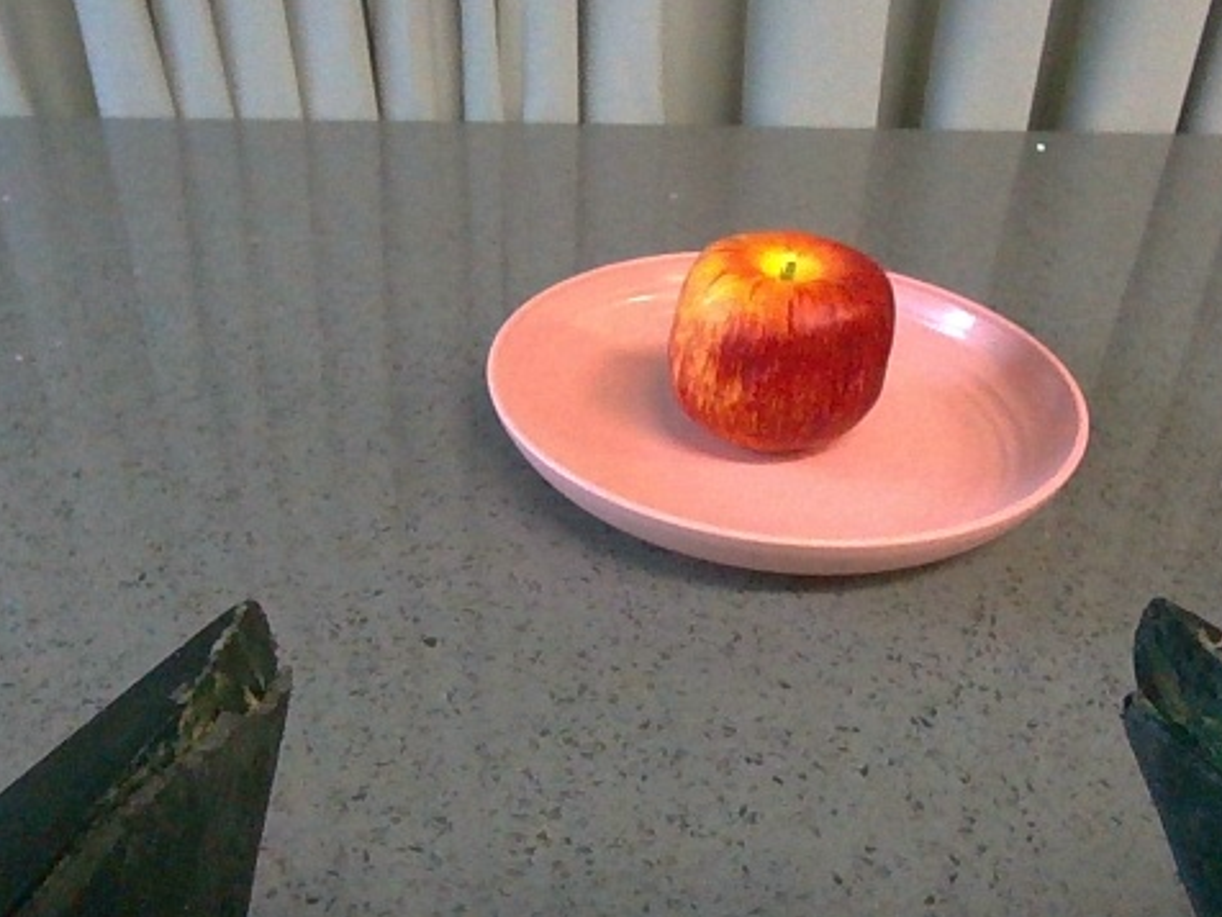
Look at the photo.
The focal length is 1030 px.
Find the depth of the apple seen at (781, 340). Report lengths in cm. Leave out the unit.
29.9
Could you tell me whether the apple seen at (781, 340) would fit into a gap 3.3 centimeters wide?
No.
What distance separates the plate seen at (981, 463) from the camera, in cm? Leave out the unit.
33.0
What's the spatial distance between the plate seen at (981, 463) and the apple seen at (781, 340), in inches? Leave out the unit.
3.4
